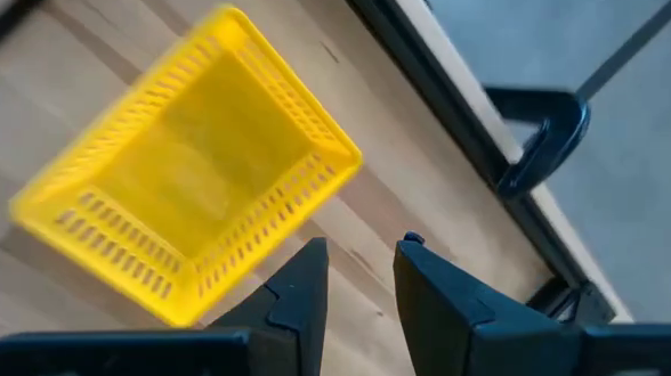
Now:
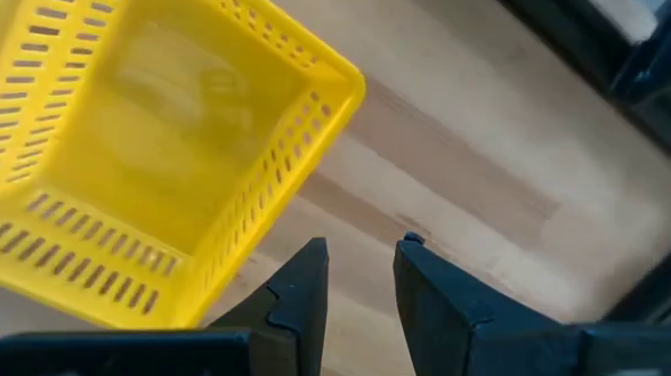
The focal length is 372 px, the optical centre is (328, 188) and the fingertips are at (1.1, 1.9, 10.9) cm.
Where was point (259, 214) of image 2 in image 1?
[264, 240]
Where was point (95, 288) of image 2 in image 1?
[129, 272]
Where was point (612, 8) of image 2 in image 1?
[499, 140]
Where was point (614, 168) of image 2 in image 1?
[493, 238]
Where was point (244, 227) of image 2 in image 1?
[249, 247]
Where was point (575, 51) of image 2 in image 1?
[478, 162]
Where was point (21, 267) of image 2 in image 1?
[80, 245]
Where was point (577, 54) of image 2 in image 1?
[479, 164]
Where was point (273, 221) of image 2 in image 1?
[274, 248]
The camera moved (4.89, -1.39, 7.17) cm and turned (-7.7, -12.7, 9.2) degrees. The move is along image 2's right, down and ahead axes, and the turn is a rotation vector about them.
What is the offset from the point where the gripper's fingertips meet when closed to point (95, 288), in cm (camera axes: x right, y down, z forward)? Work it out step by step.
Match in image 1: (129, 272)
Lens distortion: small
Without the rotation = (129, 272) rotated by (7.7, 12.7, -9.2) degrees = (238, 237)
Disparity in x = 238 - 95 = 143 px
Pixels from centre = 238 - 328 = -90 px
Depth = (focal length * move right - pixels from centre * move ahead) / disparity = (372 * 4.89 - (-90) * 7.17) / 143 = (1819.08 - (-645.3)) / 143 = 2464.38 / 143 = 17.2 cm
Right of the camera = (x - centre x) * depth / focal length = (95 - 328) * 17.2 / 372 = -10.8 cm
Down from the camera = (y - centre y) * depth / focal length = (288 - 188) * 17.2 / 372 = 4.6 cm
From the fingertips = (right, down, depth) - fingertips = (-10.8, 4.6, 17.2) - (1.1, 1.9, 10.9) = (-11.9, 2.7, 6.3) cm
Between the fingers? no
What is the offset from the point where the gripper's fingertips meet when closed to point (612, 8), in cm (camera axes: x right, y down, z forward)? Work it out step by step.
Match in image 1: (499, 140)
Lens distortion: small
Without the rotation = (499, 140) rotated by (7.7, 12.7, -9.2) degrees = (604, 38)
Disparity in y = 38 - 8 = 30 px
Pixels from centre = 38 - 188 = -150 px
Depth = (focal length * move down - pixels from centre * move ahead) / disparity = (372 * (-1.39) - (-150) * 7.17) / 30 = (-517.08 - (-1075.5)) / 30 = 558.42 / 30 = 18.6 cm
Right of the camera: about 14.3 cm
Down from the camera: about -9.1 cm
From the fingertips = (right, down, depth) - fingertips = (14.3, -9.1, 18.6) - (1.1, 1.9, 10.9) = (13.2, -11.0, 7.7) cm
Between the fingers? no
